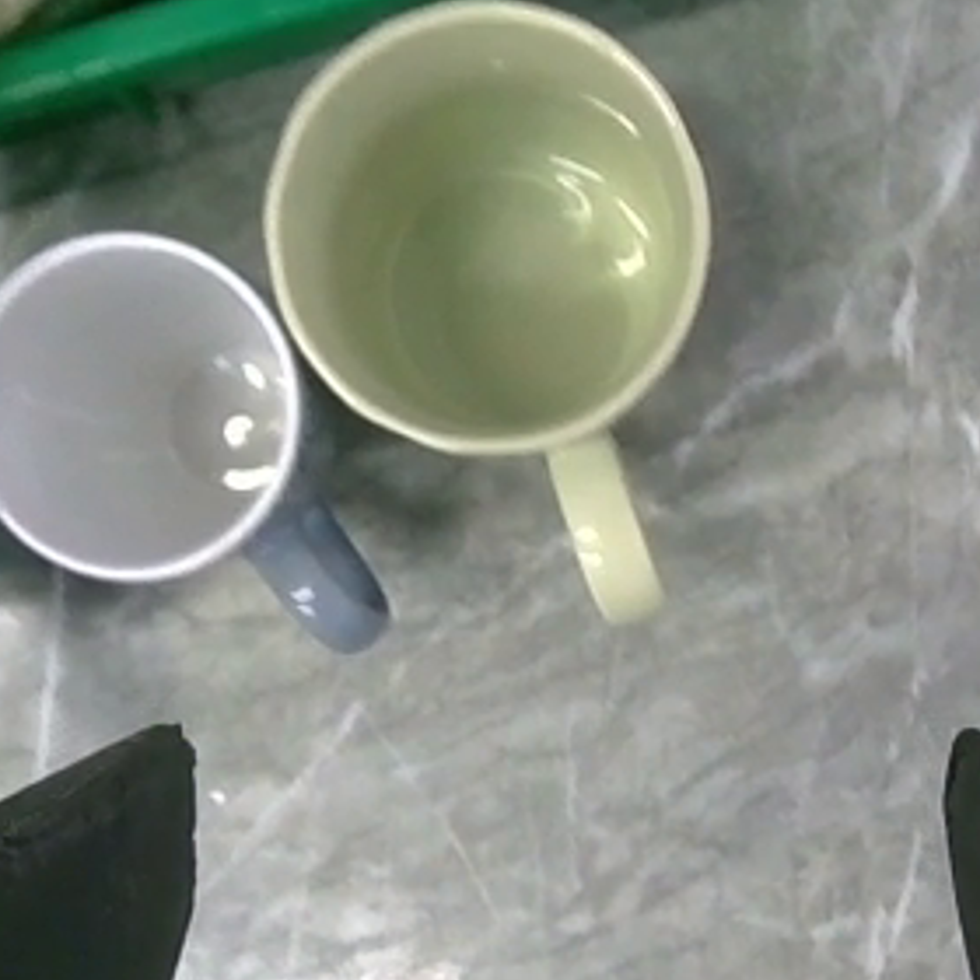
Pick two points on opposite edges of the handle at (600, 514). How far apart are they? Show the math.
True size ≈ 3.9 cm
Endpoints: (577, 441), (635, 621)
Apparent size = √((635 - 577)² + (621 - 441)²) = 189 px
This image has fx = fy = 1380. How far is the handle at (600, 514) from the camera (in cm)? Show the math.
Depth = focal length · true size / apparent size = 1380 · 3.9 / 189 = 28.5 cm
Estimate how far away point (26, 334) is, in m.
0.279
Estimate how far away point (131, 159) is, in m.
0.357
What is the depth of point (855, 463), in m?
0.357
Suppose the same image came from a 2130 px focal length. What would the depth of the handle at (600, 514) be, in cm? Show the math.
Depth = focal length · true size / apparent size = 2130 · 3.9 / 189 = 44.0 cm
